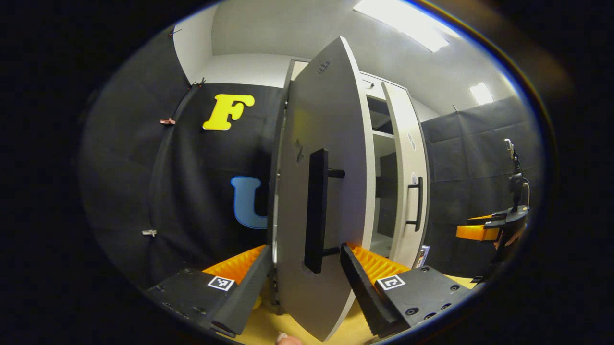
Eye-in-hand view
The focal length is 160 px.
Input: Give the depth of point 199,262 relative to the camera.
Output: 56.3 centimetres
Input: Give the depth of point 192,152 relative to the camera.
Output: 66.2 centimetres
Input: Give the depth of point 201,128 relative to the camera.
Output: 69.5 centimetres
